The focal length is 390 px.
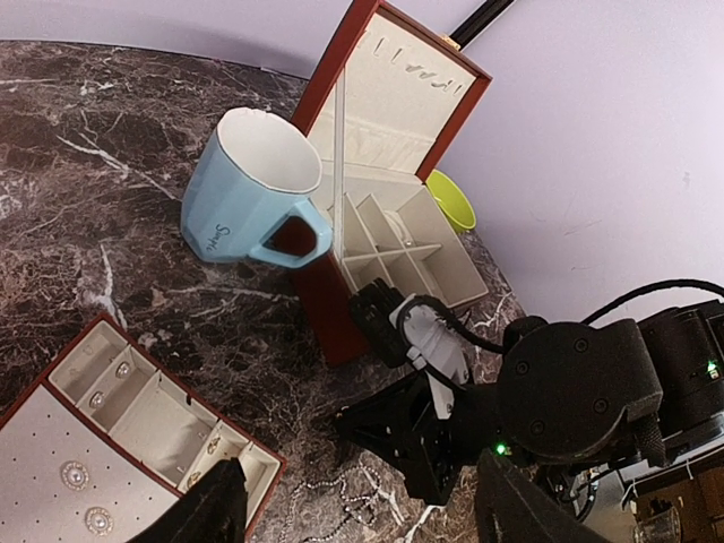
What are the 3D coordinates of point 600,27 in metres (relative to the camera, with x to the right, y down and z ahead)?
(0.471, -0.466, 0.531)

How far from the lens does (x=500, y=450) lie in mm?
203

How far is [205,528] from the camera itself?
61mm

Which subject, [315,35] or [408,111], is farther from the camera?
[315,35]

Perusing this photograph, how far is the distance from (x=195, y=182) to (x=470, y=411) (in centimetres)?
23.8

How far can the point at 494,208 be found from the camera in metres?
0.752

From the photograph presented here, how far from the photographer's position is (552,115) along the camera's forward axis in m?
0.638

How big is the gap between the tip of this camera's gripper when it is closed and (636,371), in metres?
0.113

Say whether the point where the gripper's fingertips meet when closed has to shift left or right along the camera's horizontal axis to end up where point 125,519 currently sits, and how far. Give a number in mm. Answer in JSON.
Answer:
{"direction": "left", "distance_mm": 124}

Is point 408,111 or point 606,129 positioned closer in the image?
point 408,111

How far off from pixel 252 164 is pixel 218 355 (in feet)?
0.475

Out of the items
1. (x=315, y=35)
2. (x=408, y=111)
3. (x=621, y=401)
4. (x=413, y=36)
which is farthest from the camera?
(x=315, y=35)

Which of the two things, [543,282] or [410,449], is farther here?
[543,282]

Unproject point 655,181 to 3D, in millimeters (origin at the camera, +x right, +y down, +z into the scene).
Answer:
(538, -163, 531)

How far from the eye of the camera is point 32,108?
251 mm

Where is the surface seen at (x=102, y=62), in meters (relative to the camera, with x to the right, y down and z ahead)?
(-0.283, -0.238, 0.332)

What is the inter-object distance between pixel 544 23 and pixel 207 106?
661 mm

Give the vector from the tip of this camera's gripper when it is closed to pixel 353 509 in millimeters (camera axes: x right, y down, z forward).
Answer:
(-2, 131, 174)

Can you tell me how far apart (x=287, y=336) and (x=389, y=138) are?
0.248m

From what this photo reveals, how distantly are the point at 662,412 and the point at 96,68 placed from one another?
568mm

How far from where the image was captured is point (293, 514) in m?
0.237

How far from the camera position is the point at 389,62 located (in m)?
0.332

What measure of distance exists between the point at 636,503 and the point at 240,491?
37.47 inches

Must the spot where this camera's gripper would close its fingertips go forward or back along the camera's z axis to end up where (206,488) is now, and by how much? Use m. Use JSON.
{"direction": "back", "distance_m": 0.020}

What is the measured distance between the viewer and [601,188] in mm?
603

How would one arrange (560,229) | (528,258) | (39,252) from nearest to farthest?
1. (39,252)
2. (560,229)
3. (528,258)

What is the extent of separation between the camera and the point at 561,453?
125mm
